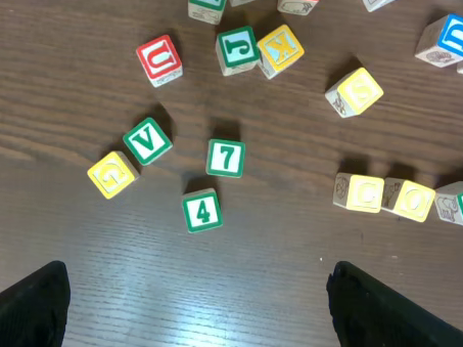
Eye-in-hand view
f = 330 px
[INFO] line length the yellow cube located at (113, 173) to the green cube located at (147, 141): 1.5 inches
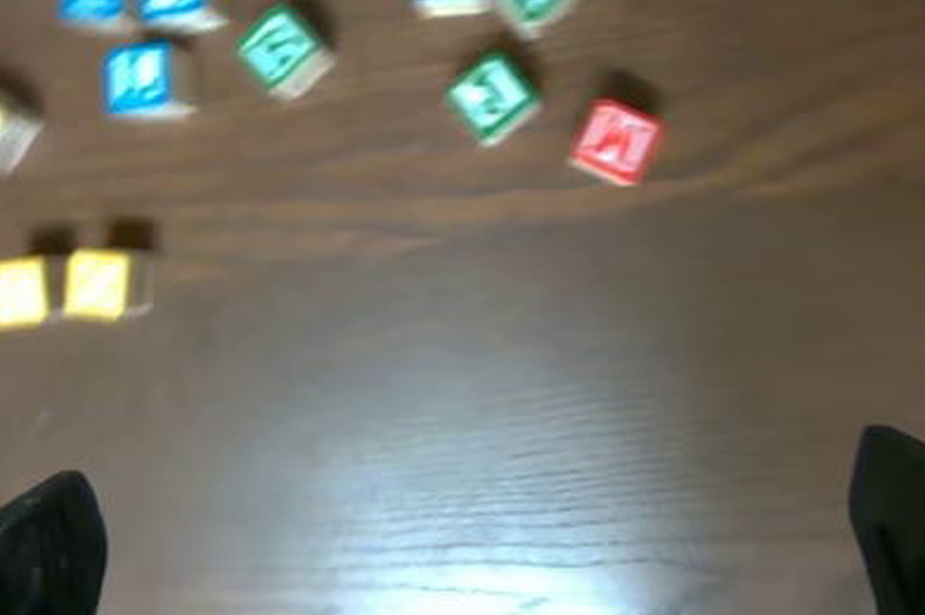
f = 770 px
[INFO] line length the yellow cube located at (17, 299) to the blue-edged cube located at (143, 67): 5.2 inches
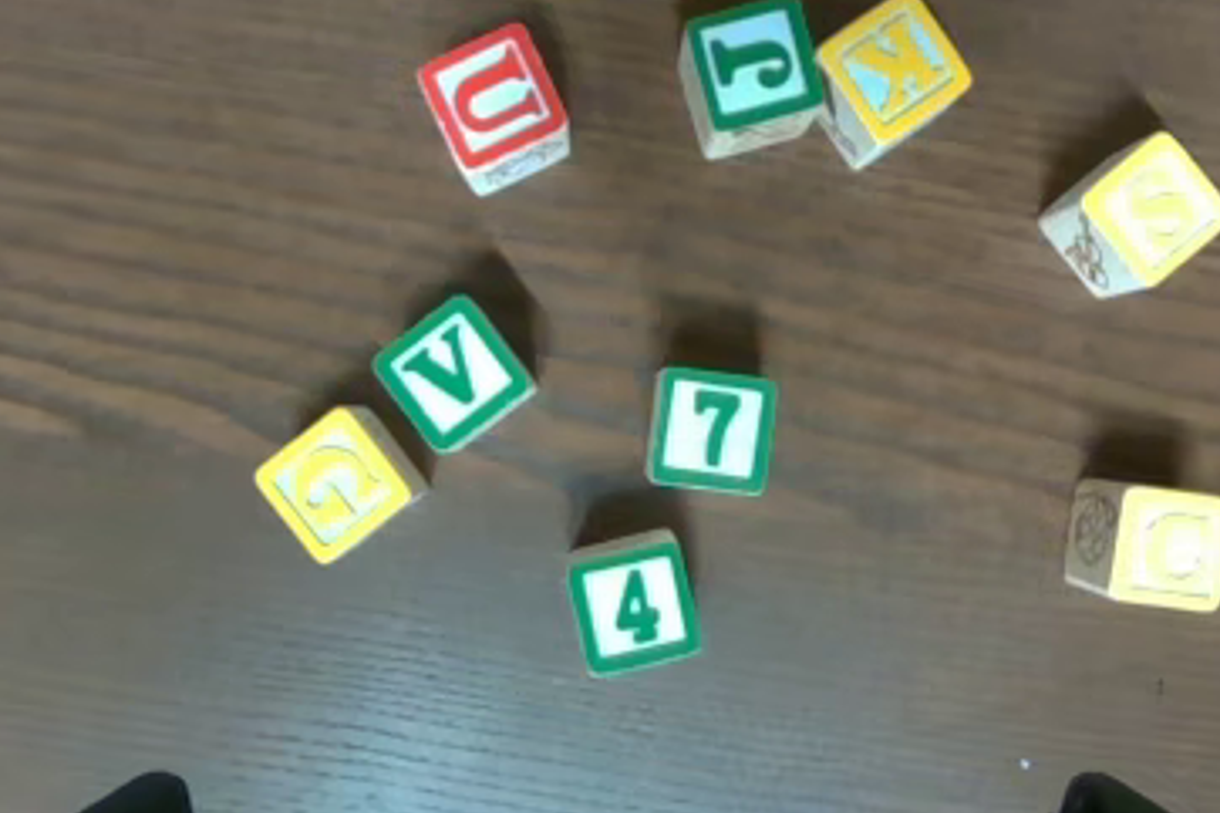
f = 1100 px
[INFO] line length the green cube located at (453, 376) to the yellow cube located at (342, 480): 1.5 inches
